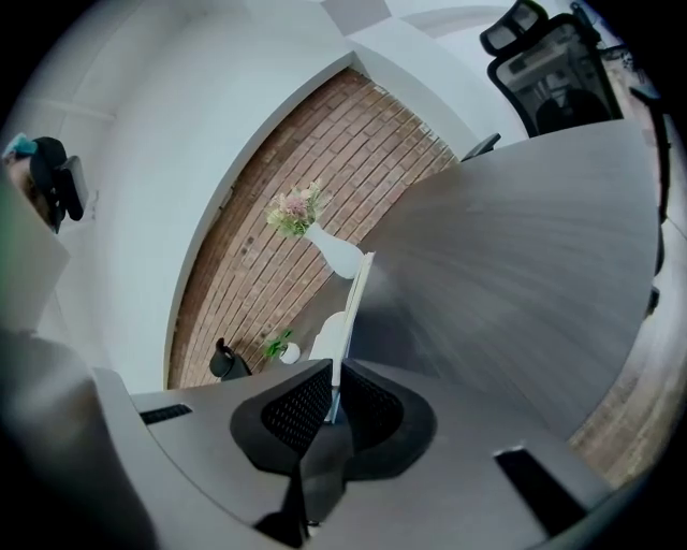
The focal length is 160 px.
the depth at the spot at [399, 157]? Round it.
65 centimeters
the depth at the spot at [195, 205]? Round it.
56 centimeters
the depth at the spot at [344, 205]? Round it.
72 centimeters
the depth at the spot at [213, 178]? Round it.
53 centimeters
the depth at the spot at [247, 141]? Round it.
49 centimeters
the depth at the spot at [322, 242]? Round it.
47 centimeters
